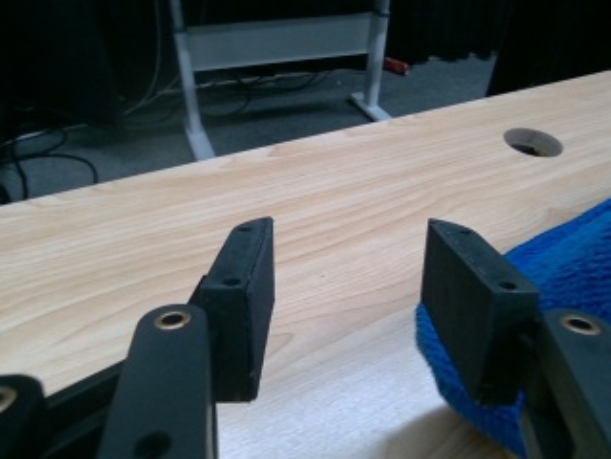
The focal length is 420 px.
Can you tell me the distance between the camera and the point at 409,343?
210mm

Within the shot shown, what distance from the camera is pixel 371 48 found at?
1.61 m

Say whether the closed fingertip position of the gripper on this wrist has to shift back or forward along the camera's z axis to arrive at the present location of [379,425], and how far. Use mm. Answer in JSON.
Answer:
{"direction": "forward", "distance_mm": 67}

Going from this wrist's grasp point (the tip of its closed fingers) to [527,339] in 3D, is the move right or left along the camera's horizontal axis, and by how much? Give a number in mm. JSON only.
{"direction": "right", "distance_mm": 29}

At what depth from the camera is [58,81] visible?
4.385 feet

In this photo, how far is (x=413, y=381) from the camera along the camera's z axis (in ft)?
0.64

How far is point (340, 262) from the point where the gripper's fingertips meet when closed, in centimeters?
13.9

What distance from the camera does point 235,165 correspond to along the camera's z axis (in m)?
0.33

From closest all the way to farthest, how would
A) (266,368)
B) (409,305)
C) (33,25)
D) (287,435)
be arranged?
(287,435)
(266,368)
(409,305)
(33,25)

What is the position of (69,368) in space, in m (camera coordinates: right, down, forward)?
(-0.112, 0.066, 0.197)

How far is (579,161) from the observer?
0.34m

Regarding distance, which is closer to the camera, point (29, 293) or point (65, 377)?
point (65, 377)

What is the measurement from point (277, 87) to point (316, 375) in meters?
1.88

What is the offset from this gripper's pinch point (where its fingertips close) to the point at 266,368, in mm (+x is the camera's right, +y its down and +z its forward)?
(-30, 59, 86)

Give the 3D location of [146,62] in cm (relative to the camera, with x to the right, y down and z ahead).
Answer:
(-64.1, -67.3, 166.8)

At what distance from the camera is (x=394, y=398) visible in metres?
0.19

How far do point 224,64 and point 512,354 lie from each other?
5.095 feet

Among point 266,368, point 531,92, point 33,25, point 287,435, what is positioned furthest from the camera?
point 33,25

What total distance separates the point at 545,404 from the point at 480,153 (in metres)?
0.31

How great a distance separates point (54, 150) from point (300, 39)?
38.35 inches

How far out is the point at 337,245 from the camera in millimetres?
262

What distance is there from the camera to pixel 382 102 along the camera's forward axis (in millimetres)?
1860

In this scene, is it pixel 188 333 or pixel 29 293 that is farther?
pixel 29 293

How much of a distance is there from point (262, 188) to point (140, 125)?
151.7 centimetres

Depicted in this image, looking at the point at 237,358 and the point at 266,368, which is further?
the point at 266,368

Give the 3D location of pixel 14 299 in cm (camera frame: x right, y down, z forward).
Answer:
(-15.9, 3.8, 22.6)

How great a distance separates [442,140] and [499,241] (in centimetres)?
12.7
